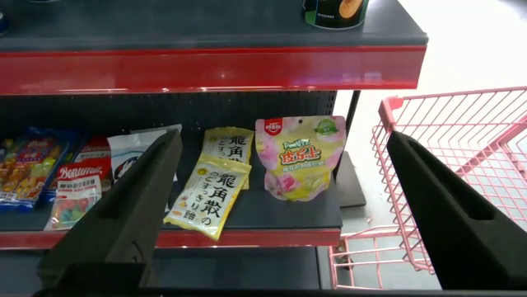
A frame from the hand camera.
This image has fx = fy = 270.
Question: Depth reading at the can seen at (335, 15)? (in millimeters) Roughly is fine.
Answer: 251 mm

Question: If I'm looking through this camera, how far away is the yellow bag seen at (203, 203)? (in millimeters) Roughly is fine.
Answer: 582 mm

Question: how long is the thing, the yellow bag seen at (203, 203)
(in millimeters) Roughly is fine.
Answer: 181 mm

